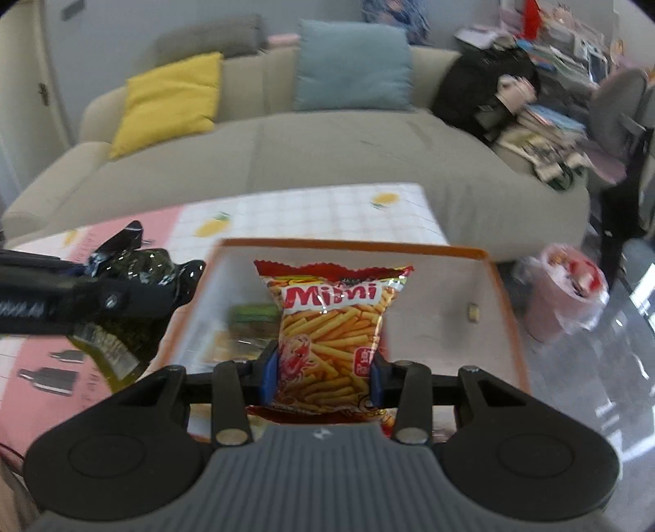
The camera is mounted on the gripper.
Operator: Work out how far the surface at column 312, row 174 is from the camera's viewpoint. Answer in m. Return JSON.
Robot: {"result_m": 0.661}
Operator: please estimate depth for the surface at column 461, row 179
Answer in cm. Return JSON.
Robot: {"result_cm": 66.5}
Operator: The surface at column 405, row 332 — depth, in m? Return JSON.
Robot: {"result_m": 0.358}
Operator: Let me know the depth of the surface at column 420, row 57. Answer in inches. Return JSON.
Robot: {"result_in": 38.5}
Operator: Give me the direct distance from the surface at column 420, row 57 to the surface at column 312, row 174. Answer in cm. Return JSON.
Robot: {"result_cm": 85.2}
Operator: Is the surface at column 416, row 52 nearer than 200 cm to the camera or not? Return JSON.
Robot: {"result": true}
